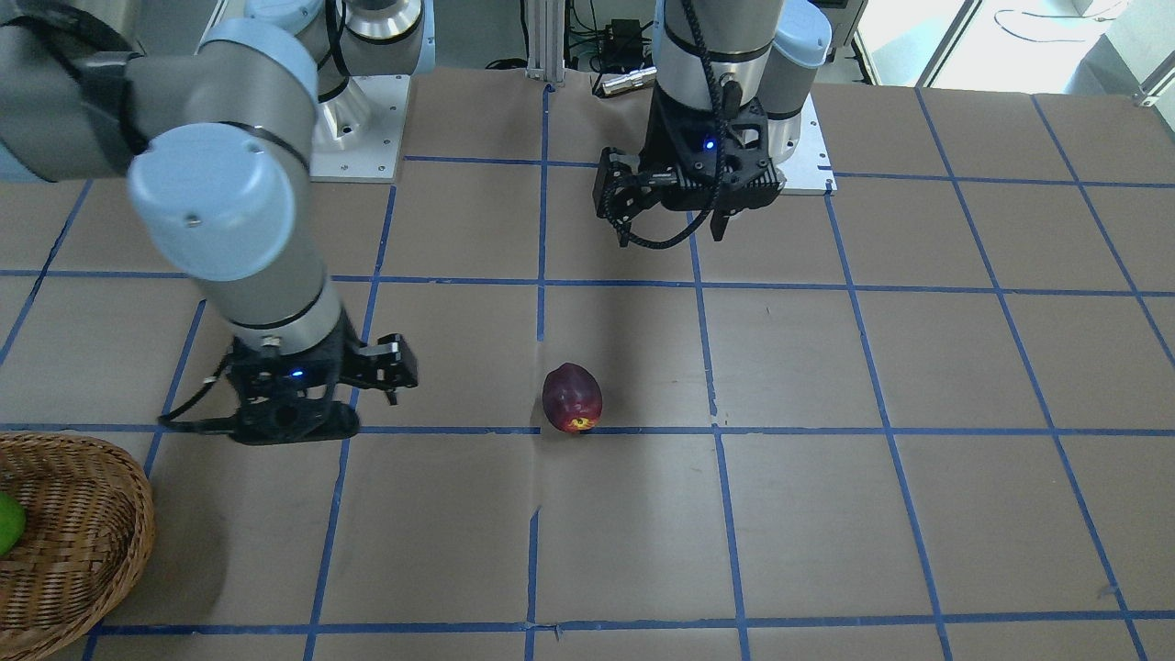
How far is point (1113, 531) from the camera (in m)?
0.82
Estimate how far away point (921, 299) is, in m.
0.99
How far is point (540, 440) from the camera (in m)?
0.85
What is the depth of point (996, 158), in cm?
115.3
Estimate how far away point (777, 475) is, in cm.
83.9
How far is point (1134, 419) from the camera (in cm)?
90.2
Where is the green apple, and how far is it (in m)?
(13, 518), 0.717 m
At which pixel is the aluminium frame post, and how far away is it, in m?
(546, 18), 1.090 m
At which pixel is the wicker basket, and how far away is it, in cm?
(83, 547), 73.9 cm
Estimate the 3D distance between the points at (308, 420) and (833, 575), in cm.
63.5
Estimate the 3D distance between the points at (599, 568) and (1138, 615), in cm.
65.2
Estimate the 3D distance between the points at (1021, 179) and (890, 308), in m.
0.41
